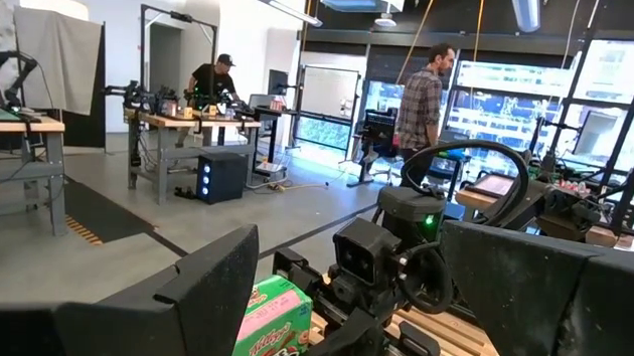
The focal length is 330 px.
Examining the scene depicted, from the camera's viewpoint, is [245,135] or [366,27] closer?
[245,135]

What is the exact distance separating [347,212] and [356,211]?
133 mm

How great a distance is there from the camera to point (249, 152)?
375.4 centimetres

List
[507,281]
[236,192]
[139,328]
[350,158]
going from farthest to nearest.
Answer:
[350,158]
[236,192]
[507,281]
[139,328]

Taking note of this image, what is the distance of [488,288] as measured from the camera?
0.263 ft

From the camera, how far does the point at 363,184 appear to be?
4.821 m

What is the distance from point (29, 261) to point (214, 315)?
8.860 feet

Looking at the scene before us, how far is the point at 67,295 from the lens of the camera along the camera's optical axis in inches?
70.75

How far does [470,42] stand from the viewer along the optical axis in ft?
13.161

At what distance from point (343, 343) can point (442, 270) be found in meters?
0.125

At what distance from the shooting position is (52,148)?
87.94 inches

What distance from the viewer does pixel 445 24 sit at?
13.611ft

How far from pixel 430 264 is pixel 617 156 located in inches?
104.69

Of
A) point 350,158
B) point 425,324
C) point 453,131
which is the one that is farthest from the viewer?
point 350,158

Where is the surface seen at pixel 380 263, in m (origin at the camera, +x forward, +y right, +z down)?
(0.285, 0.056, 0.076)

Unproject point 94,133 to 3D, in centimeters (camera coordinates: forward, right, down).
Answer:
(437.5, -301.2, -60.5)

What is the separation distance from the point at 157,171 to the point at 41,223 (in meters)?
0.950

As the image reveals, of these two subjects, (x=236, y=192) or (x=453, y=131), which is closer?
(x=236, y=192)

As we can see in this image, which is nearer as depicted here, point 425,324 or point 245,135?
point 425,324

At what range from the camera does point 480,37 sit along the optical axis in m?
3.938

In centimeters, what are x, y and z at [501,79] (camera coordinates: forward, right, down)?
(387.9, 222.5, -118.2)

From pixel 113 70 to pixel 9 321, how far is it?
5076 millimetres

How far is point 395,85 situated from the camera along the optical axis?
4.573m
